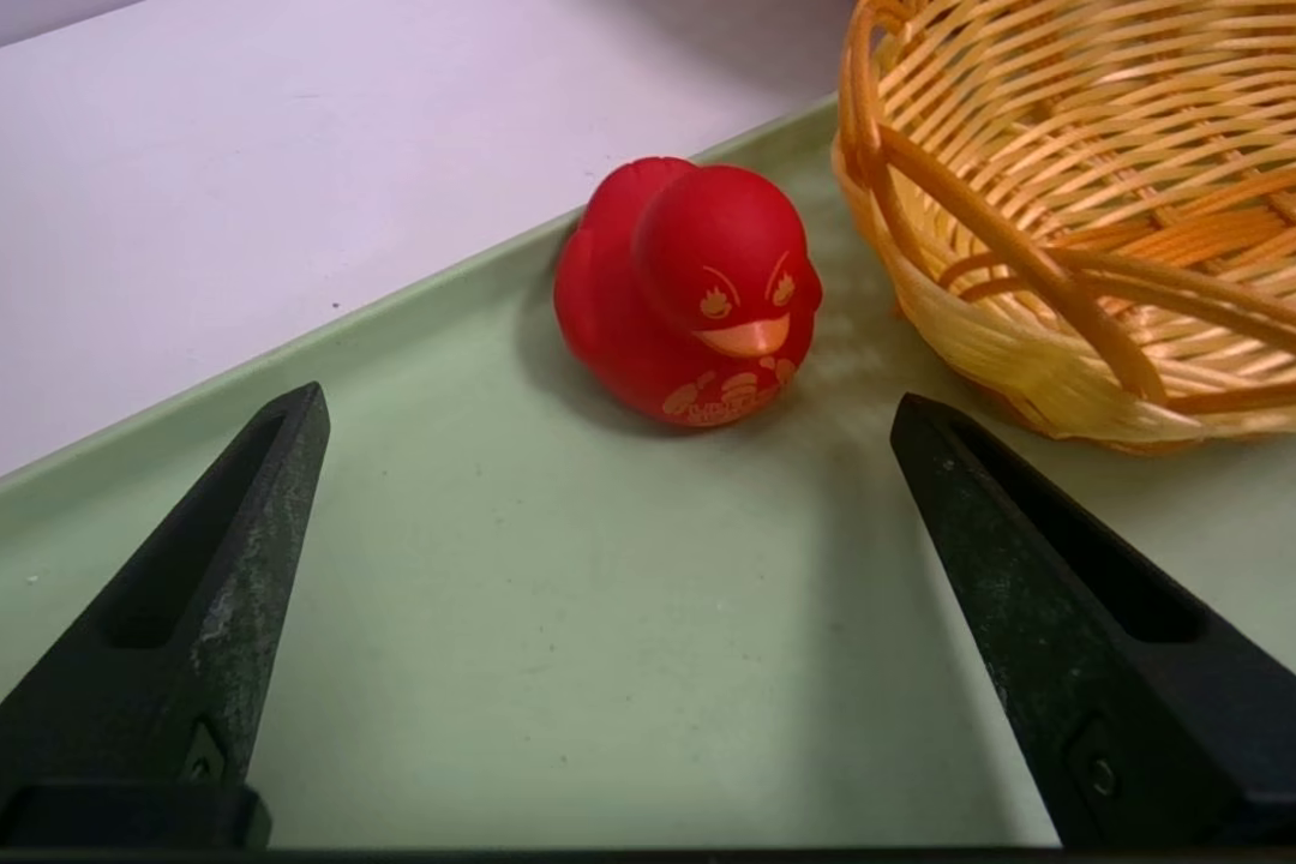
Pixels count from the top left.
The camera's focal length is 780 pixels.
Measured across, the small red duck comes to forty-two millimetres.
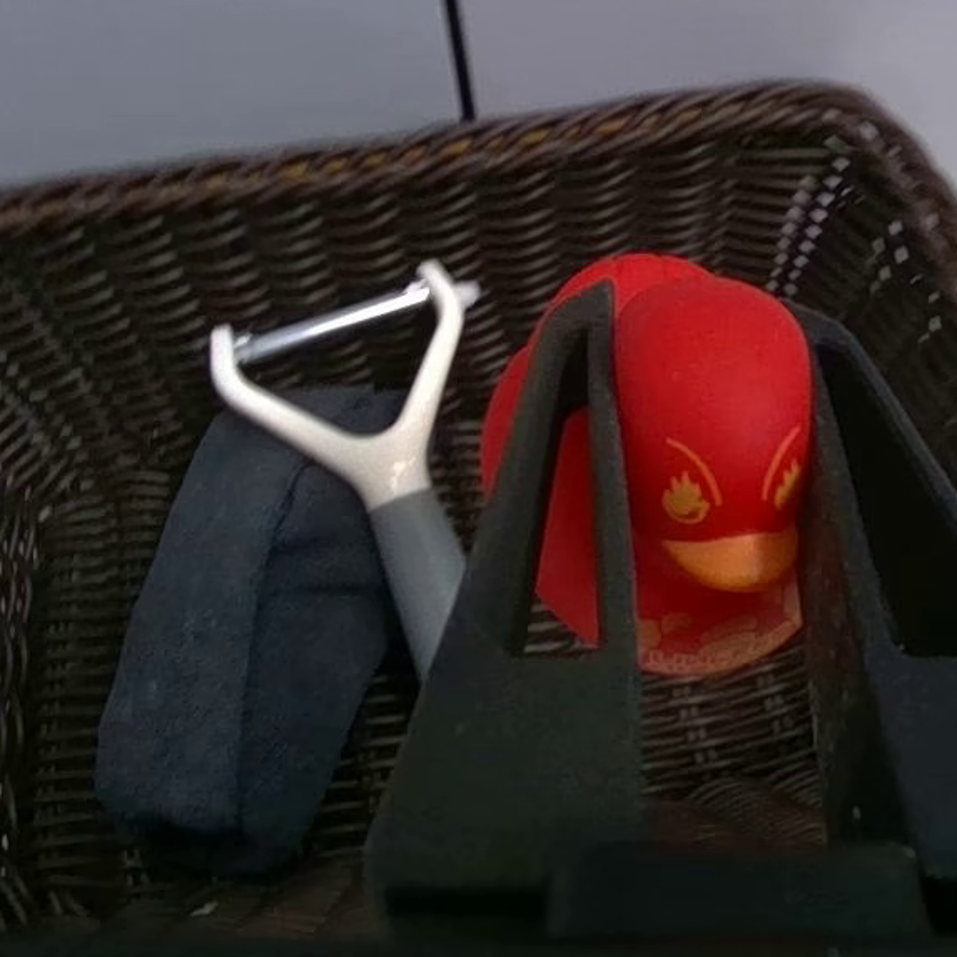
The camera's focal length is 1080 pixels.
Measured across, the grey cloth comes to fifty-eight millimetres.
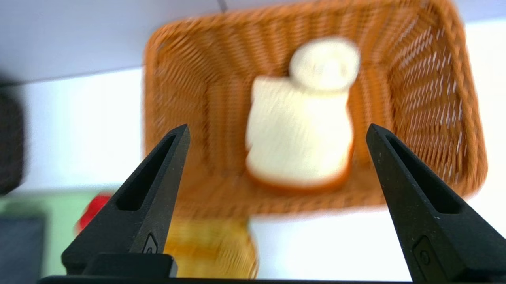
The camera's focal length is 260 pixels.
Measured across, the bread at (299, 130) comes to ninety-seven millimetres.
